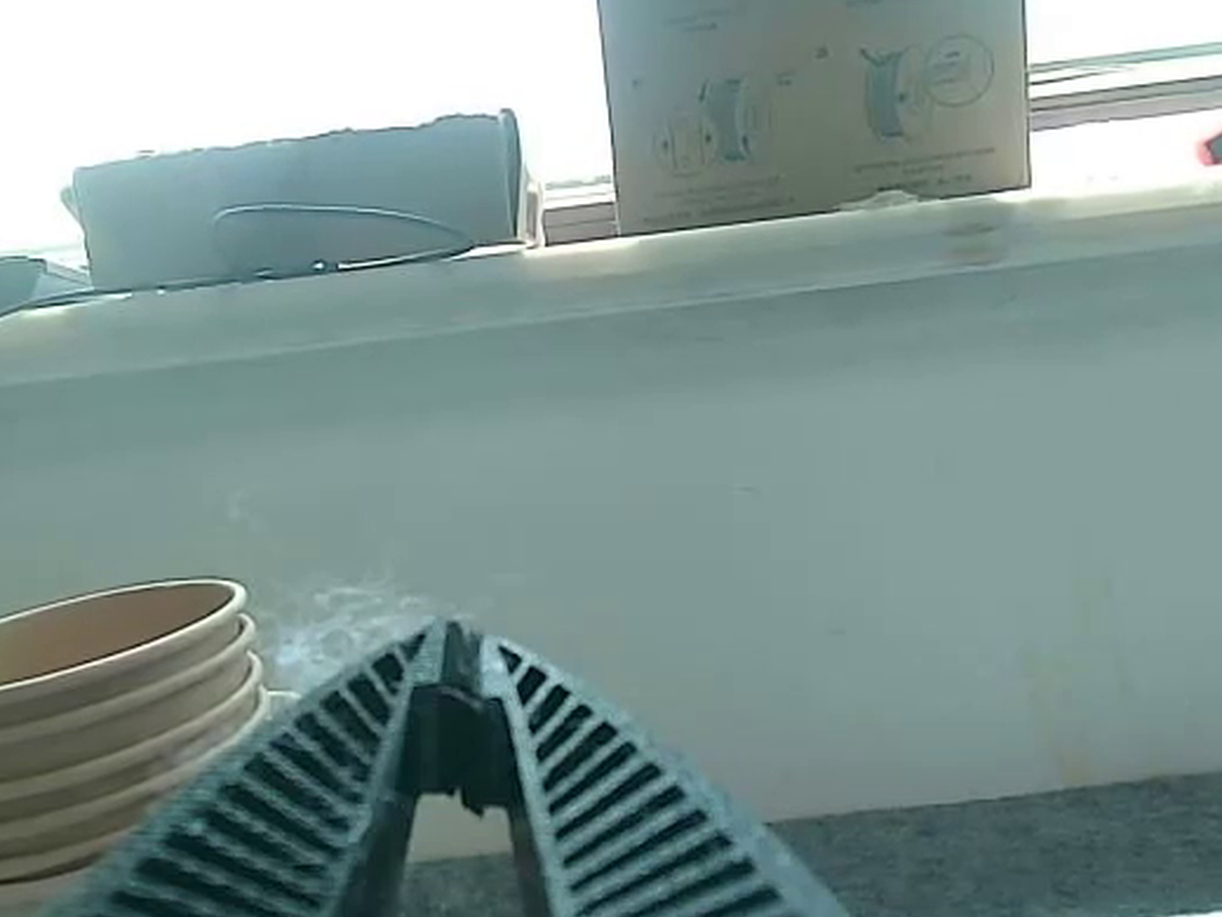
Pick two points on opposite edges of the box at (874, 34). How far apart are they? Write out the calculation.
True size ~ 18.0 cm
Edges: (604, 59), (1026, 21)
Size in pixels = sqrt((1026 - 604)**2 + (59 - 21)**2) = 424 px
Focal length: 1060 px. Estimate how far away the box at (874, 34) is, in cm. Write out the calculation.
Depth = focal length * true size / size in pixels = 1060 * 18.0 / 424 = 45.0 cm
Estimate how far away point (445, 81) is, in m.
0.831
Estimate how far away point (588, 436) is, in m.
0.471
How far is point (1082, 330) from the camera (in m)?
0.461
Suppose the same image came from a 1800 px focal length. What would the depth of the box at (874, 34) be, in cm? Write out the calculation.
Depth = focal length * true size / size in pixels = 1800 * 18.0 / 424 = 76.4 cm
